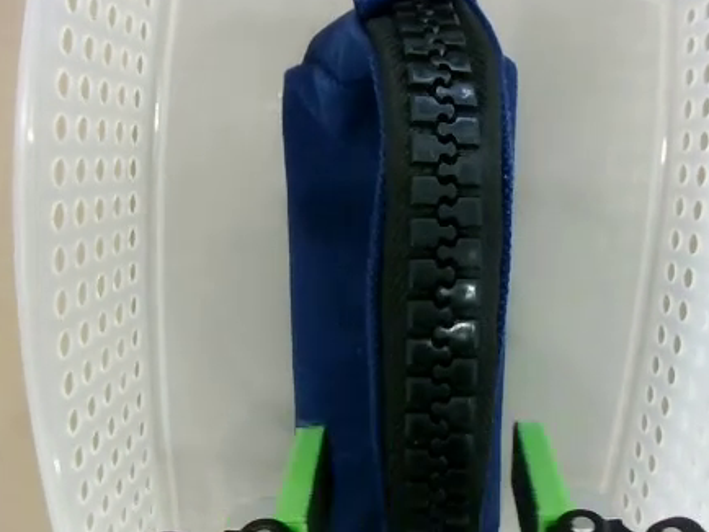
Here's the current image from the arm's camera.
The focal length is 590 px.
Query: Which one is closer to the lens, the surface at [128, 88] or the surface at [283, 412], in this image?
Result: the surface at [128, 88]
Query: Tell me which of the surface at [492, 384] and the surface at [245, 408] sits nearer to the lens.
Result: Pretty sure it's the surface at [492, 384].
Query: Say the depth of the surface at [31, 154]. Answer in mm. No need to be exact.
Result: It's 136 millimetres away.
Query: For this image, is the camera closer to the surface at [386, 175] or not, when compared with the surface at [123, 459]?
Result: yes
Query: How far is the surface at [283, 412] from the surface at [492, 384]? Answer in mm. No need to be exact.
Result: I'd say 121 millimetres.
Query: Determine the distance from the surface at [128, 88] to the surface at [123, 459]. Answer in mm. No need to be exact.
Result: They're about 125 millimetres apart.
